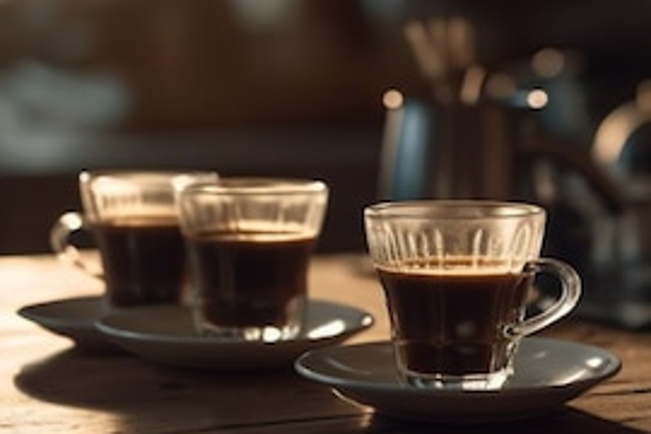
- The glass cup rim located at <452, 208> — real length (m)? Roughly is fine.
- It's 0.07 m long.
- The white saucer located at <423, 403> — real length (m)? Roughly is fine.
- It's 0.12 m long.
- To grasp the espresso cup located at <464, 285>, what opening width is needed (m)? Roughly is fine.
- It measures about 0.08 m.
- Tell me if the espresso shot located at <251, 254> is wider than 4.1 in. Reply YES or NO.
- NO.
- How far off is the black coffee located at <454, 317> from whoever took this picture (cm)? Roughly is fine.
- 98 cm, roughly.
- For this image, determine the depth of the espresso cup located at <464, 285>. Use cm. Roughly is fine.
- 98 cm.
